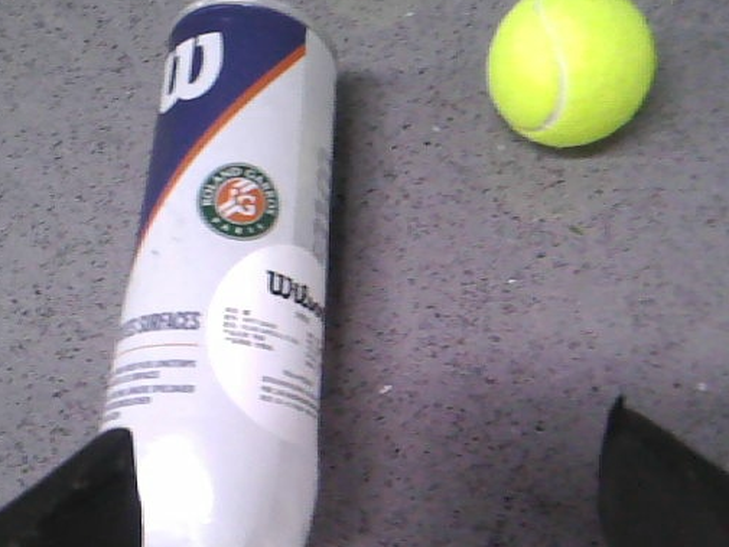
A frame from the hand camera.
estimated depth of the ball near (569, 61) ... 0.260 m
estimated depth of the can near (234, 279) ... 0.225 m
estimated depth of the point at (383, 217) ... 0.302 m
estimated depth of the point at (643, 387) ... 0.259 m
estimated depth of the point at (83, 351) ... 0.294 m
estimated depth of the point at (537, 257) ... 0.286 m
